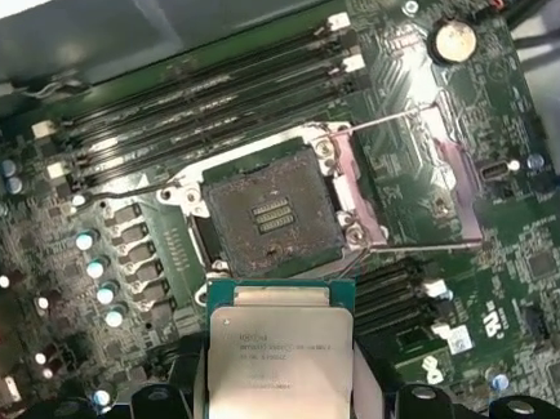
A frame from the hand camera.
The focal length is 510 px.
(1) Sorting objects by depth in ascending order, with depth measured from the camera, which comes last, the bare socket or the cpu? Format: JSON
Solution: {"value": "the bare socket"}
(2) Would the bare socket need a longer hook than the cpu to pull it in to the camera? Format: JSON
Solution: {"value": "yes"}
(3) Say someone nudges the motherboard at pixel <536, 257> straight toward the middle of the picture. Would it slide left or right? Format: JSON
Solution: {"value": "left"}
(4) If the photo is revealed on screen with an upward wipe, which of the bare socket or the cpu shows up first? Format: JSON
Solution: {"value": "the cpu"}
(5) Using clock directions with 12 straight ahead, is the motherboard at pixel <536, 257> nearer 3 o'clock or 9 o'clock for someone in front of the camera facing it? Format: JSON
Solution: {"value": "9 o'clock"}
